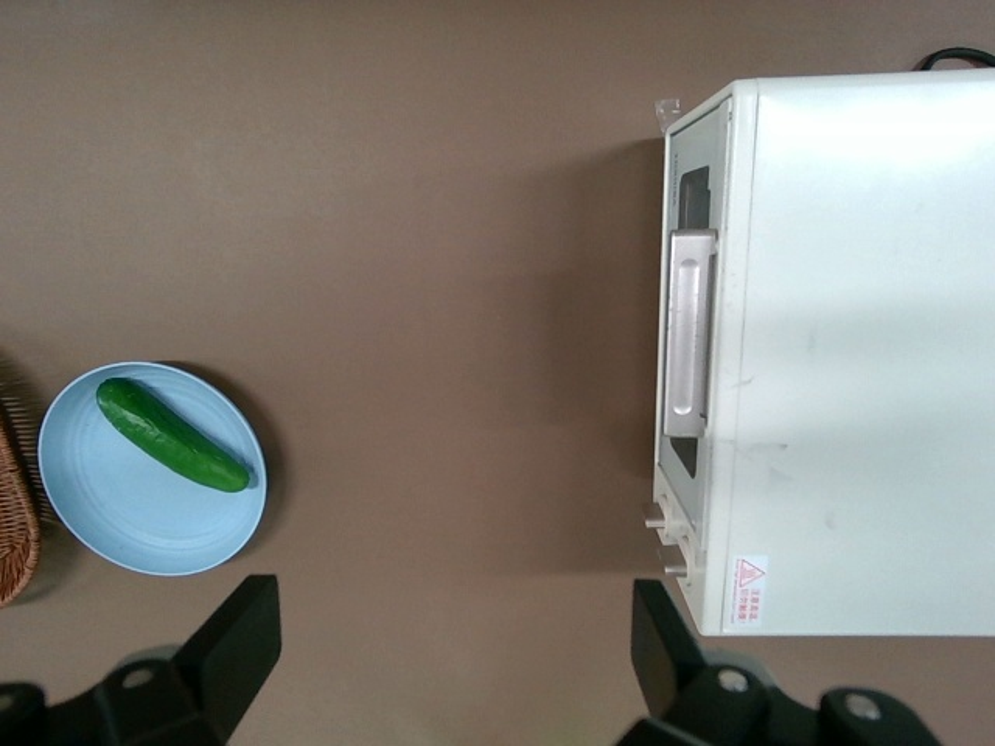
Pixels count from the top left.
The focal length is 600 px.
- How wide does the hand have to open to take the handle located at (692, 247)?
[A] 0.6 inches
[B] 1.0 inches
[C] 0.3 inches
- B
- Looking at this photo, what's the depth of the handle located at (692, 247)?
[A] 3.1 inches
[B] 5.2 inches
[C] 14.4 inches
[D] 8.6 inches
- C
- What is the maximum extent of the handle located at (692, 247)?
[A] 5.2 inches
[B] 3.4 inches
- A
